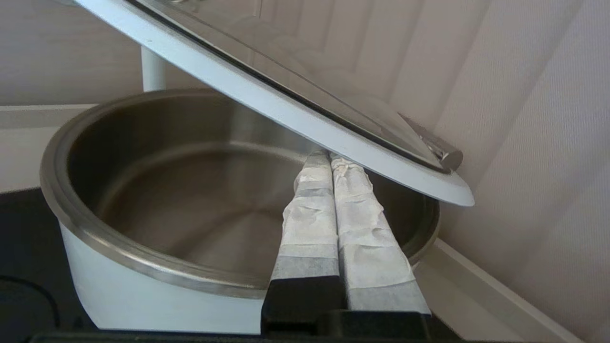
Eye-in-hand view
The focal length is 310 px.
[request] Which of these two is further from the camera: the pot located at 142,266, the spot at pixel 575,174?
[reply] the spot at pixel 575,174
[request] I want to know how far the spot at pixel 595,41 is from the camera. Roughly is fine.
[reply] 26 cm
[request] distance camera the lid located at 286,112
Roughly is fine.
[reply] 13 cm
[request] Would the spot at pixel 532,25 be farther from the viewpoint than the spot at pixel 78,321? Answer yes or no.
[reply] yes
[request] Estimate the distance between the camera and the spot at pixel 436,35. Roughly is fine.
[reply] 37 cm
